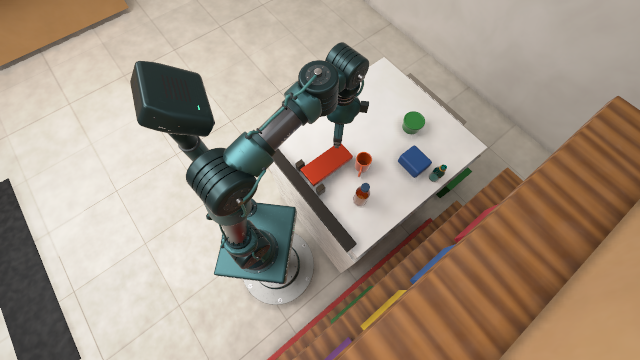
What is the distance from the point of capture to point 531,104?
209.5 cm

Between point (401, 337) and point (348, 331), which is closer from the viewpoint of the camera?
point (401, 337)

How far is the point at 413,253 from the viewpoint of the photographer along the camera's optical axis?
3.285ft

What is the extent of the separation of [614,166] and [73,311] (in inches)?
105.41

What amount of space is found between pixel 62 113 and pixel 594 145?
332.0cm

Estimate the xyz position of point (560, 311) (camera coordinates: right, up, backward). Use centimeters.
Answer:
(42.5, -23.2, -48.6)

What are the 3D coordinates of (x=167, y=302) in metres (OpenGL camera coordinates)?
(-0.991, -0.796, -1.788)

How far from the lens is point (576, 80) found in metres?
1.77

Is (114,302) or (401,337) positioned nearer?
(401,337)

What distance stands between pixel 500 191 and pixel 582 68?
4.375 feet

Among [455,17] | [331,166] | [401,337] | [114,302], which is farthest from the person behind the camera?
[455,17]

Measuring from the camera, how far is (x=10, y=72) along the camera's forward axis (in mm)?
2487

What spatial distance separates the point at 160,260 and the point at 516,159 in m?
2.75

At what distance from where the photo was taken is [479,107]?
235.9 cm

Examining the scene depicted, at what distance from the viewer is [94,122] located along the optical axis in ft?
7.53

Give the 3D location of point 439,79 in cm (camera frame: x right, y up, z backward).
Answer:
(107.2, 90.1, -247.0)

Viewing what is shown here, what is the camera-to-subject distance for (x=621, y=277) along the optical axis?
1.479 feet

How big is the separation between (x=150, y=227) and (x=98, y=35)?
2083mm

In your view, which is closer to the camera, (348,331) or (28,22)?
(348,331)

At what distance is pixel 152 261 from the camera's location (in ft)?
6.18

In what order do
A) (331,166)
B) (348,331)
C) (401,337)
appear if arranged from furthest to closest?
(331,166), (348,331), (401,337)

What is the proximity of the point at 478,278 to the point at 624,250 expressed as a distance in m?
0.25

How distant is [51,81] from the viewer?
96.47 inches
